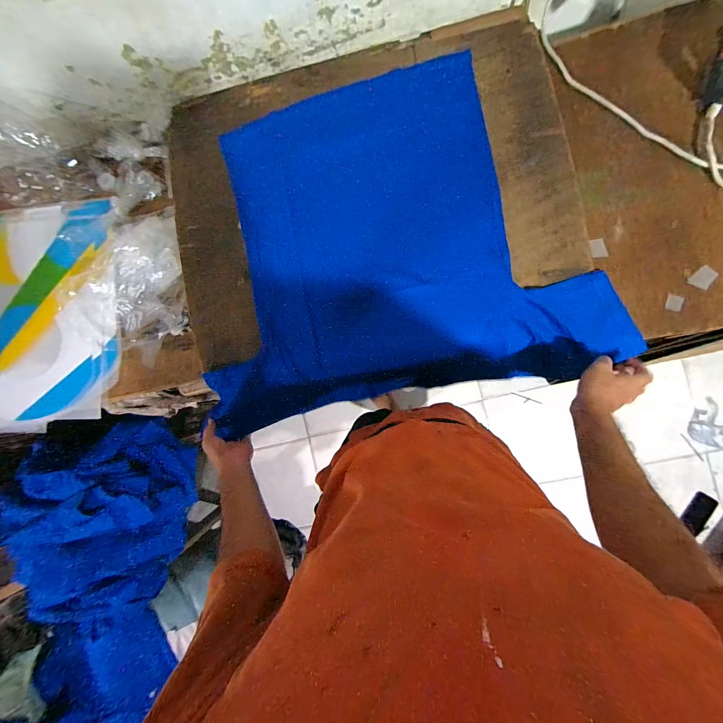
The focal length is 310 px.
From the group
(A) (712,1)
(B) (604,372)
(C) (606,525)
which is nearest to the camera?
(C) (606,525)

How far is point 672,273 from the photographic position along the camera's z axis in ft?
1.773

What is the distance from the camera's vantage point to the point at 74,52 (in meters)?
0.562

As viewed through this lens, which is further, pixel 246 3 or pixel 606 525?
pixel 246 3

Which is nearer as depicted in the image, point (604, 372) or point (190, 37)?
point (604, 372)

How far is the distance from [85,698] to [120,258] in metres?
1.316

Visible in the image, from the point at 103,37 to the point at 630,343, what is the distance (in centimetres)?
108.3

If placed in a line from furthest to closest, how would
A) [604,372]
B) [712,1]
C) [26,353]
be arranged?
[26,353], [712,1], [604,372]

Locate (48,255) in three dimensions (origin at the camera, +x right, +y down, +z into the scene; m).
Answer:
(-0.729, -0.246, 0.721)

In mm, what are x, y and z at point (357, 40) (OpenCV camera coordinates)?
(-8, -670, 646)

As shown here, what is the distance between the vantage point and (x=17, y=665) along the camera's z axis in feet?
2.988

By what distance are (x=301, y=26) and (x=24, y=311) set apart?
87.7 cm

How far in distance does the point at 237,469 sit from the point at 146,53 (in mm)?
796

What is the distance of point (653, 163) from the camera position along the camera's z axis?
1.815ft

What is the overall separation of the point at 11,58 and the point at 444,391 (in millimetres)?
1460

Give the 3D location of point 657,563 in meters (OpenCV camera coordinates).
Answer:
(0.323, 0.220, 0.338)

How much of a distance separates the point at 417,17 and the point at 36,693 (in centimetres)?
199.5

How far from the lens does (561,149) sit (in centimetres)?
57.3

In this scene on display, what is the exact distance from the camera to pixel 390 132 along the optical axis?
0.625m

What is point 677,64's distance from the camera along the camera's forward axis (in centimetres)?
55.1

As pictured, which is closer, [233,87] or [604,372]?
[604,372]

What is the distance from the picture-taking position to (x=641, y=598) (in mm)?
217

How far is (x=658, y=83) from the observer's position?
22.07 inches
